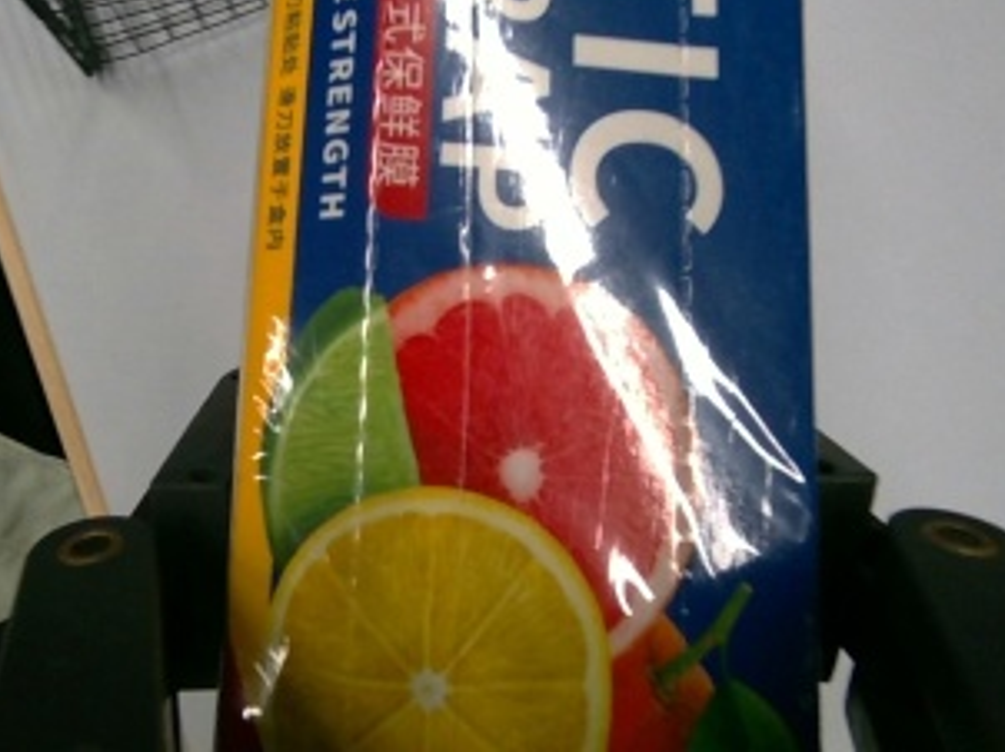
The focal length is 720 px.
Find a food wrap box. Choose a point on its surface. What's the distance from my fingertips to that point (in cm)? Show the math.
Where the fingertips would meet: at (468, 408), depth: about 11.2 cm
Food wrap box: at (527, 520), depth: about 7.0 cm
Ahead = object depth - fingertip depth = 7.0 - 11.2 = -4.2 cm
Right of the fingertips: about 0.2 cm
Down from the fingertips: about 0.8 cm
Straight-line distance = sqrt(ahead^2 + right^2 + down^2) = sqrt((-4.2)^2 + 0.2^2 + 0.8^2) = 4.3 cm
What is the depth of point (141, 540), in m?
0.069
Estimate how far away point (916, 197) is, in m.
0.283
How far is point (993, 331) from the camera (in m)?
0.279
